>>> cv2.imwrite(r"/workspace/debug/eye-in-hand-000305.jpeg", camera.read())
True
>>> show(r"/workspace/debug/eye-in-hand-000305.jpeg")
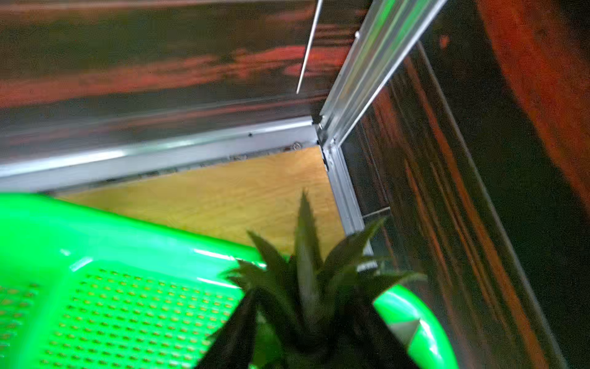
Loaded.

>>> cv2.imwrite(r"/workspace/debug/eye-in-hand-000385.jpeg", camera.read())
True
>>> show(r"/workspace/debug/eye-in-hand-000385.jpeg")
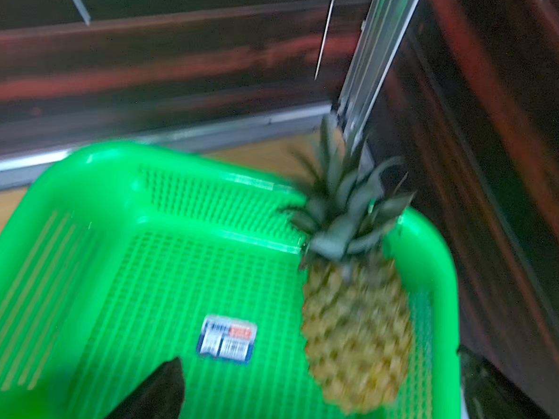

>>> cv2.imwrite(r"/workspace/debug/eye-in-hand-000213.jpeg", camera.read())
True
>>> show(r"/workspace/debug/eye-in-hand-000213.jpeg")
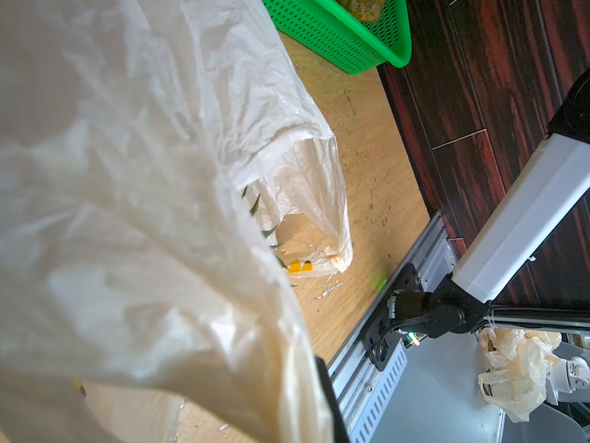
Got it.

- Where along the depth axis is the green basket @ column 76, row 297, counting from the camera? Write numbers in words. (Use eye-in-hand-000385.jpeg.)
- thirty-three centimetres
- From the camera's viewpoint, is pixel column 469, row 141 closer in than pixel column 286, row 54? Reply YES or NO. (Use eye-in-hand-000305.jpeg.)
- YES
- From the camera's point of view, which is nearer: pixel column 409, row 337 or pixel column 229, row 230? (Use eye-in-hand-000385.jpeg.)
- pixel column 409, row 337
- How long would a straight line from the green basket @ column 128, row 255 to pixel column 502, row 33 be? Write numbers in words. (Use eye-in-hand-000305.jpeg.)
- thirty-three centimetres
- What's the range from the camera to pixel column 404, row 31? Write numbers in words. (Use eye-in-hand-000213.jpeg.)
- forty-five centimetres
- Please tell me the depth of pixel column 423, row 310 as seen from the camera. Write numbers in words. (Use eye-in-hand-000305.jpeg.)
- fifteen centimetres
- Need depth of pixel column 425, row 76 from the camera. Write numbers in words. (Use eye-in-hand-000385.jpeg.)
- thirty-one centimetres
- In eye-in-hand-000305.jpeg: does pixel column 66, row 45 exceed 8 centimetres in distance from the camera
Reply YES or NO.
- YES
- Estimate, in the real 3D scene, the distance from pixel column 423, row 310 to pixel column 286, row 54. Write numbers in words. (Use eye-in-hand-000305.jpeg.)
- twenty-three centimetres
